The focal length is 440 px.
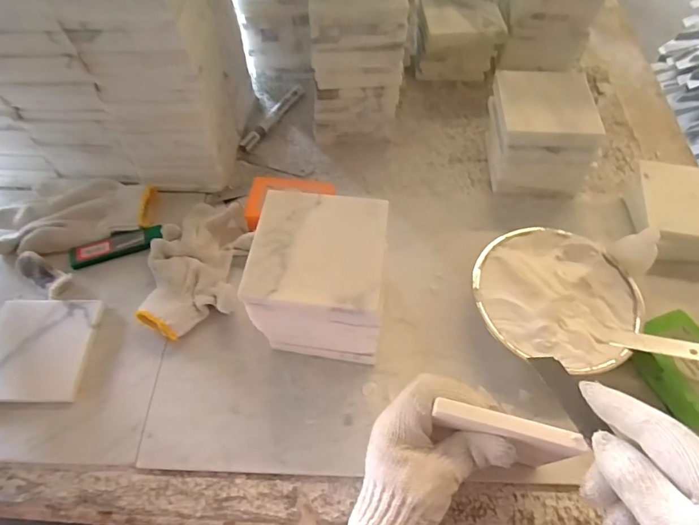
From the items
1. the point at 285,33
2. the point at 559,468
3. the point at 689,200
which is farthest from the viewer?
the point at 285,33

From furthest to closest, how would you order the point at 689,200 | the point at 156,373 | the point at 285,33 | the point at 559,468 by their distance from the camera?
the point at 285,33
the point at 689,200
the point at 156,373
the point at 559,468

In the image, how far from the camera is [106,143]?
19.45 inches

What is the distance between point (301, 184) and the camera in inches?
20.15

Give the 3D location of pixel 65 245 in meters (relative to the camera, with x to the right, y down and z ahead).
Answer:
(-0.313, -0.018, 0.488)

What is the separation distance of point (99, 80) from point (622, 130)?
0.640 m

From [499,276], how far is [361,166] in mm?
241

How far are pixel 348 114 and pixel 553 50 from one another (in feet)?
1.021

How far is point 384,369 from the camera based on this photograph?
0.422 meters

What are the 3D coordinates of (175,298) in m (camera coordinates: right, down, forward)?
(-0.173, 0.036, 0.440)

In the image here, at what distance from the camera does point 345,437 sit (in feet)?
1.279

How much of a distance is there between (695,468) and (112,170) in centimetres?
59.0

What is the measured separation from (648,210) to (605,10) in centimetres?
52.3

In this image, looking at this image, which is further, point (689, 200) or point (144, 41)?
point (689, 200)

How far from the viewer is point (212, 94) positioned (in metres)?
0.483

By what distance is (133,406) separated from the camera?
406 millimetres

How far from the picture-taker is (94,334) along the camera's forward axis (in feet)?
1.437

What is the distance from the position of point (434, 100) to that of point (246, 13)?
0.281m

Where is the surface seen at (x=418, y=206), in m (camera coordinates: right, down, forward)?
(0.083, -0.068, 0.534)

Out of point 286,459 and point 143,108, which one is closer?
point 286,459

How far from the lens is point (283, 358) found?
42.7cm

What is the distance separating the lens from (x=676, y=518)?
223 mm

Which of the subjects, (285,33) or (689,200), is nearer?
(689,200)
